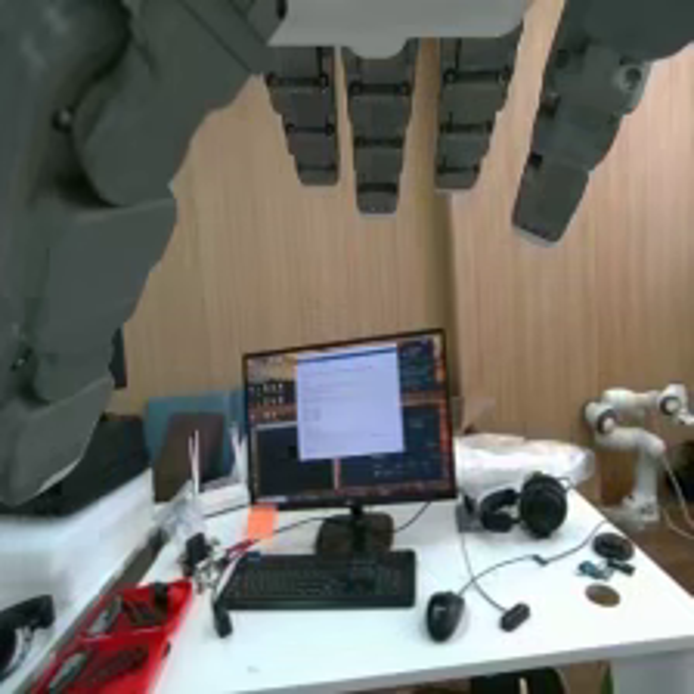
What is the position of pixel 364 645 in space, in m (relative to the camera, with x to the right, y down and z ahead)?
(0.023, 0.422, 0.787)

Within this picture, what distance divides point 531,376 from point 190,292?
7.138 feet

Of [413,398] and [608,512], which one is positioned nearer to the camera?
[413,398]

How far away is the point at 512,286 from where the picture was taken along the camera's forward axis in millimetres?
2541

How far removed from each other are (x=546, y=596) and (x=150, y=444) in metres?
2.385

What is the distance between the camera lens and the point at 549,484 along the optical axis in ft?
3.356

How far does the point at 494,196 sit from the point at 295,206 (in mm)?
1221

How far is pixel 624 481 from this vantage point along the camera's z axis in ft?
8.797

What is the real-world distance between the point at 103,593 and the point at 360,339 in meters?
0.808

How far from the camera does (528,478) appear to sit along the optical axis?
3.552 feet

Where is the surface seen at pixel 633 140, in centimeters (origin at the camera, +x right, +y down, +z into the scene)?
(169.3, -92.6, 252.5)

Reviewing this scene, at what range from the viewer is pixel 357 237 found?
8.951 ft

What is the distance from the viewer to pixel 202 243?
2.730 metres

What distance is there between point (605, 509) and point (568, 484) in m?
1.793

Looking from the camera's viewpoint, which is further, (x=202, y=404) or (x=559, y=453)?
(x=202, y=404)

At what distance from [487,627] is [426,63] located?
2606 millimetres

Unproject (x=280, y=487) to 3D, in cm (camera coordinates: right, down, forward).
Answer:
(-18.8, 28.4, 112.3)

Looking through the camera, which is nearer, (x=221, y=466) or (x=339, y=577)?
(x=339, y=577)

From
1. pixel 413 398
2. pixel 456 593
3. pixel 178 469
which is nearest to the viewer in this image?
pixel 456 593

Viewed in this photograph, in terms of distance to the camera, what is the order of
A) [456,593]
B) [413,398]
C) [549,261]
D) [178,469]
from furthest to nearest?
1. [549,261]
2. [178,469]
3. [413,398]
4. [456,593]

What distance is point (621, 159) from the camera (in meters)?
2.527

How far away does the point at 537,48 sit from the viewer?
98.38 inches

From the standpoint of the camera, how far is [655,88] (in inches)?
99.09
